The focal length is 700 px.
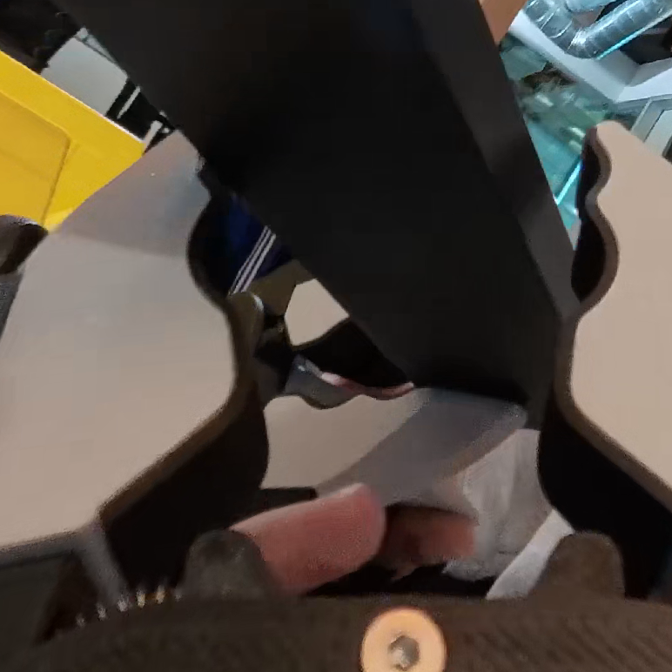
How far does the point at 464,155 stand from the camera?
0.100 m

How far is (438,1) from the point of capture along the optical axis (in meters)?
0.083

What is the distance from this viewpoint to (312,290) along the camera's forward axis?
24.0cm

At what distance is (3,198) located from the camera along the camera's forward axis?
0.357m

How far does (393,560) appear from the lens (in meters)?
0.218

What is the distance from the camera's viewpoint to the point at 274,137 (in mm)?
103

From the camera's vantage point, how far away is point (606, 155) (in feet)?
0.349

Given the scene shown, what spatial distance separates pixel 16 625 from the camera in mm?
65
